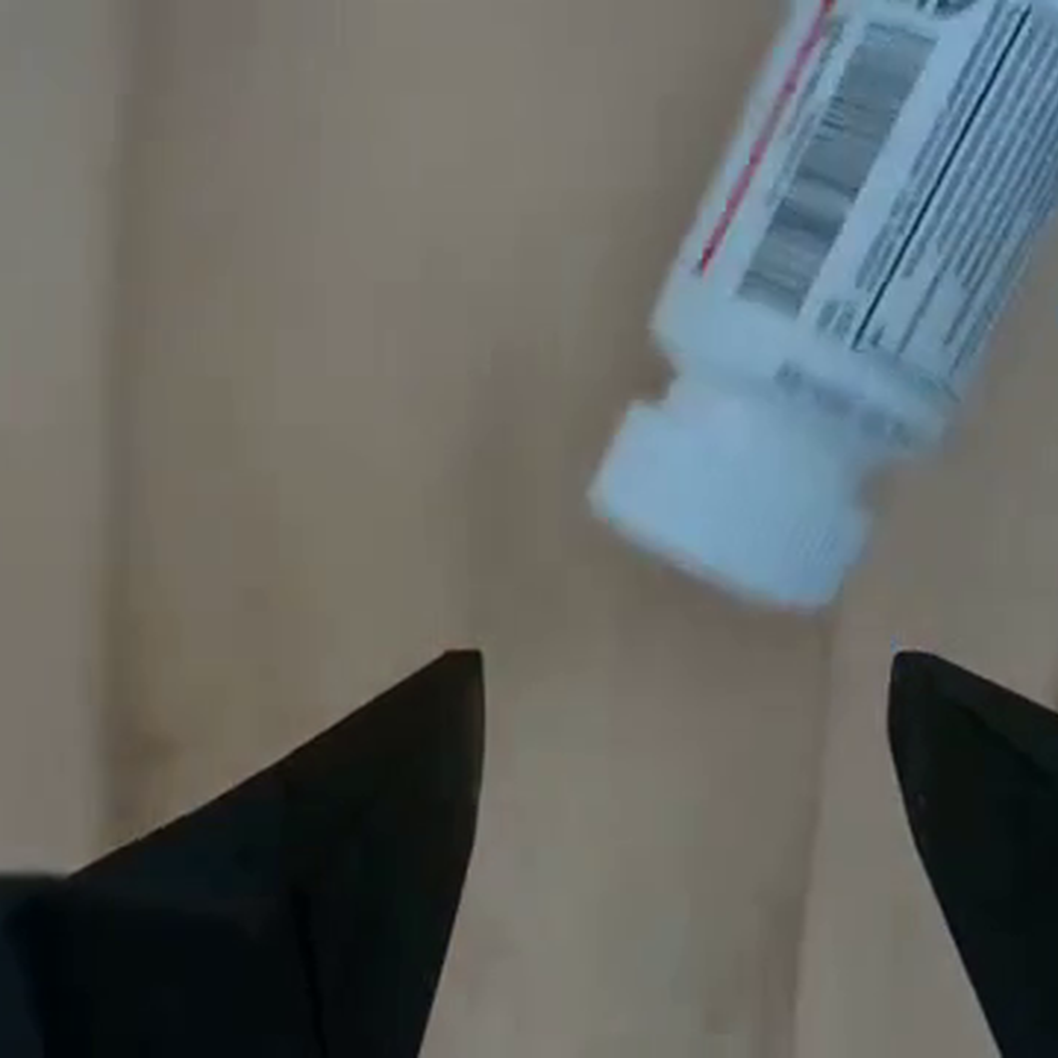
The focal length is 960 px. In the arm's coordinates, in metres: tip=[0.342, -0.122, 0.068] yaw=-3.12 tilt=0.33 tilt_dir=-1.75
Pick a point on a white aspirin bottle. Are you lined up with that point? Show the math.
White aspirin bottle: at (933, 107)
Spot straight below the gripper: (642, 626)
Gap right in the picture ~ 0.035 m
Gap up in the picture ~ 0.076 m
Picture right, in the arm's axes = (cos(yaw), sin(yaw)) = (cos(-3.12), sin(-3.12)) = (-1.000, -0.022)
Picture up, in the arm's axes = (-sin(yaw), cos(yaw)) = (0.022, -1.000)
Move = gap right * picture right + gap up * picture up = 0.035 * (-1.000, -0.022) + 0.076 * (0.022, -1.000) = (-0.033, -0.077) m
New position = tip + move = (0.342, -0.122) + (-0.033, -0.077) = (0.309, -0.199) m
Distance to move = sqrt((-0.033)**2 + (-0.077)**2) = 0.084 m
Lined up (within 0.02 m)? 0.084 >= 0.02, so no
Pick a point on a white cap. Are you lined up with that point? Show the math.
White cap: at (721, 489)
Spot straight below the gripper: (642, 626)
Gap right in the picture ~ 0.009 m
Gap up in the picture ~ 0.025 m
Picture right, in the arm's axes = (cos(yaw), sin(yaw)) = (cos(-3.12), sin(-3.12)) = (-1.000, -0.022)
Picture up, in the arm's axes = (-sin(yaw), cos(yaw)) = (0.022, -1.000)
Move = gap right * picture right + gap up * picture up = 0.009 * (-1.000, -0.022) + 0.025 * (0.022, -1.000) = (-0.008, -0.025) m
New position = tip + move = (0.342, -0.122) + (-0.008, -0.025) = (0.334, -0.147) m
Distance to move = sqrt((-0.008)**2 + (-0.025)**2) = 0.026 m
Lined up (within 0.02 m)? 0.026 >= 0.02, so no
